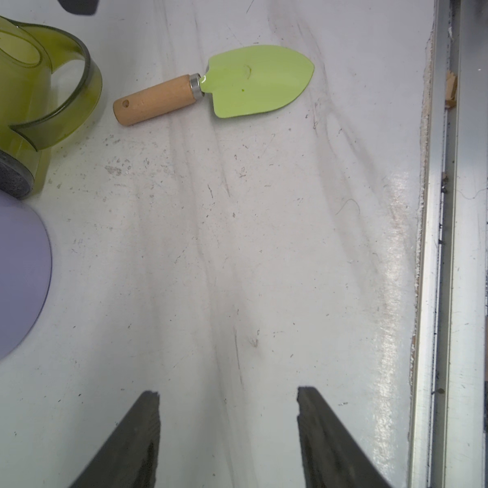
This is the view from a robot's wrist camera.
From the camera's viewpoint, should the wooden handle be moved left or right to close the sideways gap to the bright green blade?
right
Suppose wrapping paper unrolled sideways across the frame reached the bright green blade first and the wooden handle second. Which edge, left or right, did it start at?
right
